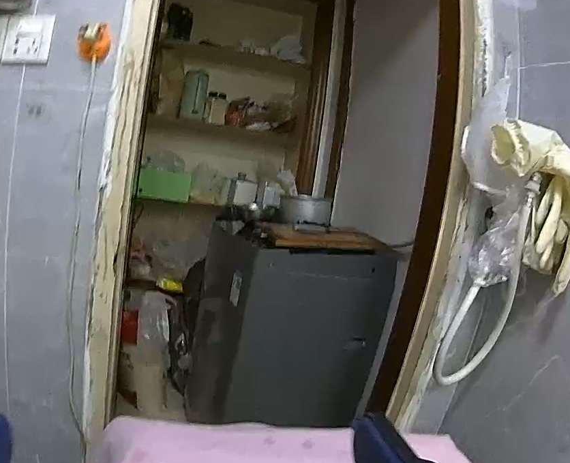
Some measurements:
**Question:** Camera distance of the surface at (306,399)?
1: 5.08 m 2: 0.62 m 3: 1.25 m 4: 2.52 m
**Answer:** 3

**Question:** From the camera's point of view, is the surface at (3,260) more than 1.4 m away?
1: No 2: Yes
**Answer:** 1

**Question:** Tell me the distance from the camera to the surface at (270,266).
1: 1.13 m 2: 0.76 m
**Answer:** 1

**Question:** What is the depth value of the surface at (297,142)?
1: 2.07 m 2: 1.07 m
**Answer:** 1

